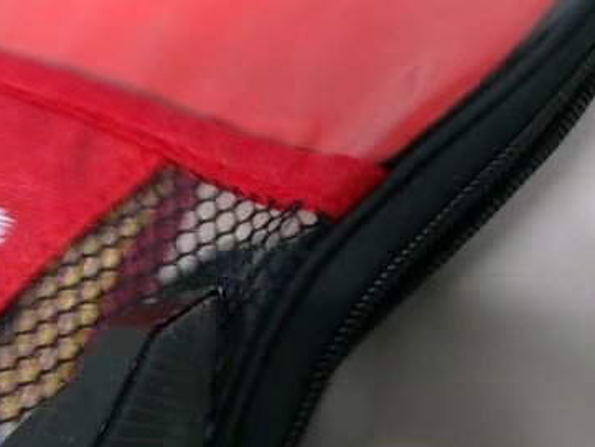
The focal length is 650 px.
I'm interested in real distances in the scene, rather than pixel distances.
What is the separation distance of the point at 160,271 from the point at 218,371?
2.5cm

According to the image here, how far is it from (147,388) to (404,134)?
2.35 inches

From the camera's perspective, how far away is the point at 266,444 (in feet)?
0.328

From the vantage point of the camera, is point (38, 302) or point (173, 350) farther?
point (38, 302)

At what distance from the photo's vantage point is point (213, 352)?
0.316 feet

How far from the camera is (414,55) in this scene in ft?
0.378

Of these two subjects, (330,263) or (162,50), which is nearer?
(330,263)

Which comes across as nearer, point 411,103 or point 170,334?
point 170,334

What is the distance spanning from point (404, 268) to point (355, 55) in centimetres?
4.1

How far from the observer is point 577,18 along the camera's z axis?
114mm

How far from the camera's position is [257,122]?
0.119m

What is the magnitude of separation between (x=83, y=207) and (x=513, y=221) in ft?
0.271

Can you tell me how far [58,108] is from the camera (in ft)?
0.470

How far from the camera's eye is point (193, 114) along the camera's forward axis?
12.4 cm

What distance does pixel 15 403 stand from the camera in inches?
4.57

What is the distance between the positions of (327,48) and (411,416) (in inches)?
2.74

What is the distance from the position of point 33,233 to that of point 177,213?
0.032m

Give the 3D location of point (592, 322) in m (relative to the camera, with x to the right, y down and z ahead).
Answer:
(0.053, 0.018, 0.111)

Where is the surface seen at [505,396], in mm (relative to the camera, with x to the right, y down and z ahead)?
(37, 31, 112)

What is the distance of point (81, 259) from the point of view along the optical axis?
12.5 centimetres

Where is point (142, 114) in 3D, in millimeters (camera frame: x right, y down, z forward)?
(-29, -21, 129)
